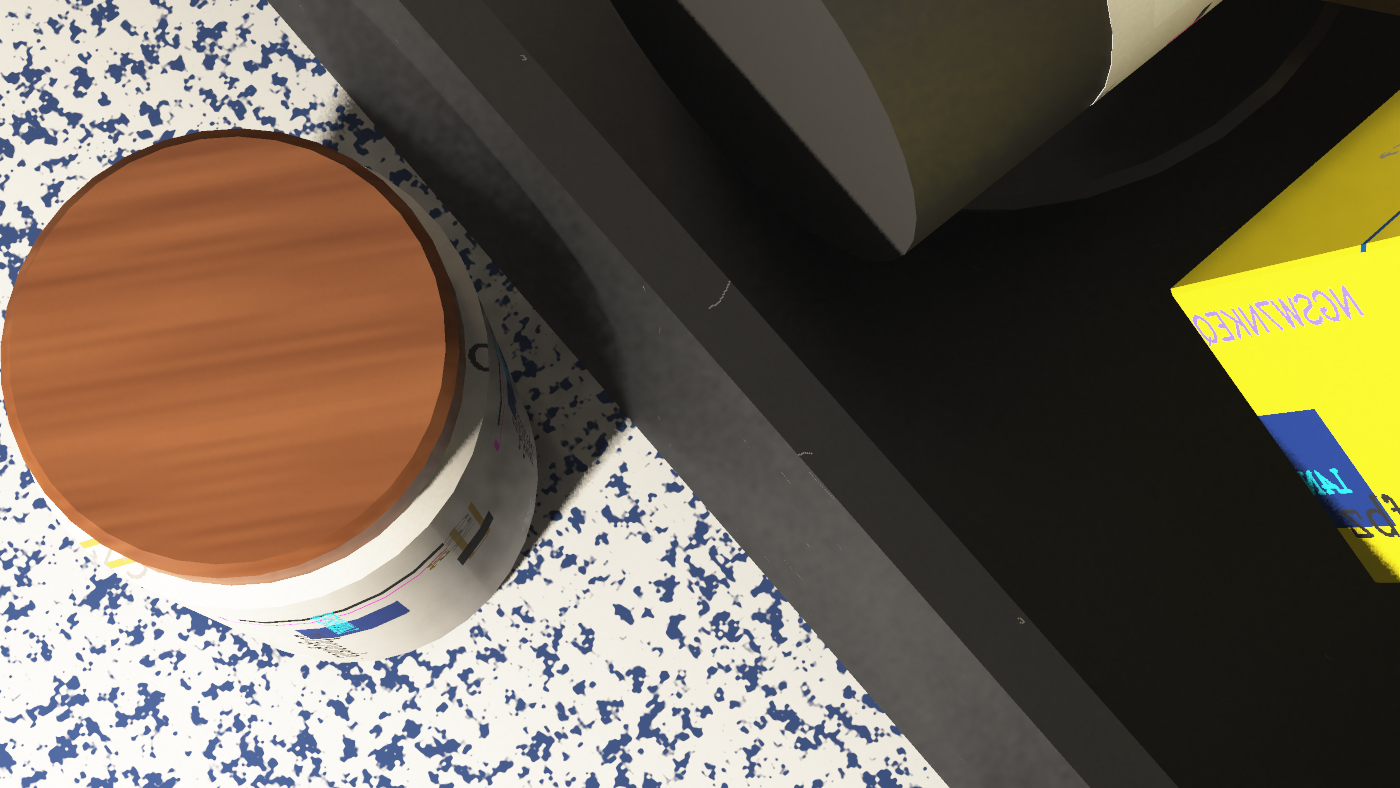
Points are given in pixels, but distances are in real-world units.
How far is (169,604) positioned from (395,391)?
0.526ft

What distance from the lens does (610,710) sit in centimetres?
51.7

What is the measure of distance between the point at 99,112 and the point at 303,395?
186 millimetres

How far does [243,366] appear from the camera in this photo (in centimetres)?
38.3

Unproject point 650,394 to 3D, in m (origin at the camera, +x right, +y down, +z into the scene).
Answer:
(-0.010, 0.000, 0.461)

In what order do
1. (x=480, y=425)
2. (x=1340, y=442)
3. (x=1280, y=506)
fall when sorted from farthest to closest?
(x=1280, y=506), (x=480, y=425), (x=1340, y=442)

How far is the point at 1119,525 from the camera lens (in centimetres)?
52.1

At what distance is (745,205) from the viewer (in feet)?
1.753

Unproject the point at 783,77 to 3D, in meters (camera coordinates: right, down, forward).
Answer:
(0.013, -0.048, 0.366)

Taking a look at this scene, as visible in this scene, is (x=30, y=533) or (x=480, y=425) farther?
(x=30, y=533)

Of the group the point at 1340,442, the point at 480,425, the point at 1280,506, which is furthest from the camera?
the point at 1280,506

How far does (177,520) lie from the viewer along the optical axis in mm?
379

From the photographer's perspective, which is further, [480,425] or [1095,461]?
[1095,461]

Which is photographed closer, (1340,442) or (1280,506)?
(1340,442)

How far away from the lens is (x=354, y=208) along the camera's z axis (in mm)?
388

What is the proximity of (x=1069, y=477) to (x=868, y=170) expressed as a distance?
7.00 inches

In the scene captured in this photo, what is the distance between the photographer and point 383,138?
540mm

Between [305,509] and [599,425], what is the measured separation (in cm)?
15.5

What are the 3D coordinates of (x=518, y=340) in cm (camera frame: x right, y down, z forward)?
(-4.0, -1.2, 53.2)

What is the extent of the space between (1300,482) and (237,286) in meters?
0.249

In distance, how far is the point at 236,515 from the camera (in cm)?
37.9

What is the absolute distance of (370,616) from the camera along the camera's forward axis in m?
0.441

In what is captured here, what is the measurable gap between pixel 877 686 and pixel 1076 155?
12.0 cm
